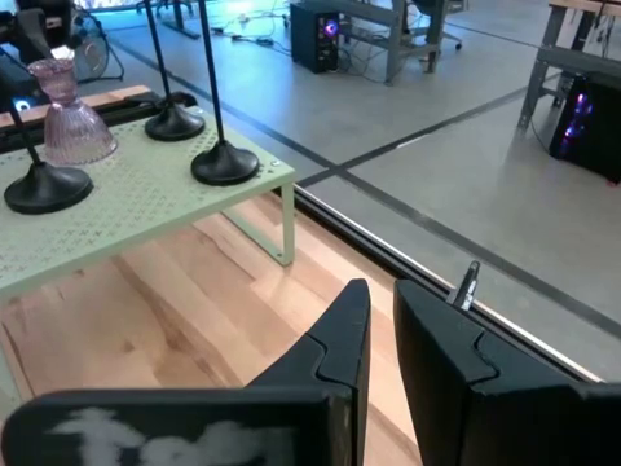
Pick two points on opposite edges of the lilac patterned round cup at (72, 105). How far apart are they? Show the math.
Real size ≈ 10.0 cm
Edges: (64, 59), (83, 163)
Size in pixels = sqrt((83 - 64)^2 + (163 - 59)^2) = 106 px
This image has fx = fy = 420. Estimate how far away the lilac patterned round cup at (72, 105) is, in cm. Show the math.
Depth = focal length * real size / size in pixels = 420 * 10.0 / 106 = 39.6 cm
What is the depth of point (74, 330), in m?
0.43
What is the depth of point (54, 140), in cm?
40.9
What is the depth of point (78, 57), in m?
3.22
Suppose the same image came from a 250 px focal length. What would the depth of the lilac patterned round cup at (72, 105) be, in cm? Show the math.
Depth = focal length * real size / size in pixels = 250 * 10.0 / 106 = 23.6 cm
